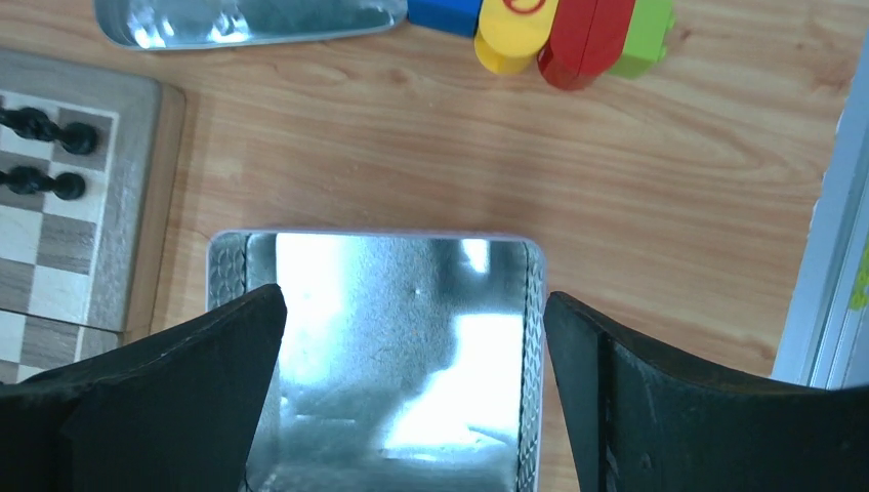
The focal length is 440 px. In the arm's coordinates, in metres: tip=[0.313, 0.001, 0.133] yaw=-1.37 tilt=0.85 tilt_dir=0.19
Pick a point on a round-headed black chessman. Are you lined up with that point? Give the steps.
Round-headed black chessman: pixel (28, 181)
Where the gripper would land, going straight down: (420, 269)
Offset right in the picture: about -0.212 m
Offset up in the picture: about 0.050 m
Picture right, in the arm's axes = (cos(yaw), sin(yaw)) = (cos(-1.37), sin(-1.37)) = (0.199, -0.980)
Picture up, in the arm's axes = (-sin(yaw), cos(yaw)) = (0.980, 0.199)
Move = offset right * picture right + offset up * picture up = -0.212 * (0.199, -0.980) + 0.050 * (0.980, 0.199) = (0.007, 0.218) m
Goal = tip + move = (0.313, 0.001) + (0.007, 0.218) = (0.320, 0.219) m
Distance to move = sqrt(0.007^2 + 0.218^2) = 0.218 m
Lined up (within 0.02 m)? 0.218 >= 0.02, so no
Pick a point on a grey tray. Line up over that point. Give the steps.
Grey tray: pixel (146, 25)
Where the gripper would land, going straight down: (420, 269)
Offset right in the picture: about -0.161 m
Offset up in the picture: about 0.145 m
Picture right, in the arm's axes = (cos(yaw), sin(yaw)) = (cos(-1.37), sin(-1.37)) = (0.199, -0.980)
Picture up, in the arm's axes = (-sin(yaw), cos(yaw)) = (0.980, 0.199)
Move = offset right * picture right + offset up * picture up = -0.161 * (0.199, -0.980) + 0.145 * (0.980, 0.199) = (0.110, 0.187) m
Goal = tip + move = (0.313, 0.001) + (0.110, 0.187) = (0.423, 0.188) m
Distance to move = sqrt(0.110^2 + 0.187^2) = 0.217 m
Lined up before moving (within 0.02 m)? 0.217 >= 0.02, so no
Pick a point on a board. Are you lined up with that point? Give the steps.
Board: pixel (80, 245)
Where the gripper would land, going straight down: (420, 269)
Offset right in the picture: about -0.190 m
Offset up in the picture: about 0.016 m
Picture right, in the arm's axes = (cos(yaw), sin(yaw)) = (cos(-1.37), sin(-1.37)) = (0.199, -0.980)
Picture up, in the arm's axes = (-sin(yaw), cos(yaw)) = (0.980, 0.199)
Move = offset right * picture right + offset up * picture up = -0.190 * (0.199, -0.980) + 0.016 * (0.980, 0.199) = (-0.022, 0.189) m
Goal = tip + move = (0.313, 0.001) + (-0.022, 0.189) = (0.291, 0.190) m
Distance to move = sqrt((-0.022)^2 + 0.189^2) = 0.190 m
Lined up (within 0.02 m)? 0.190 >= 0.02, so no
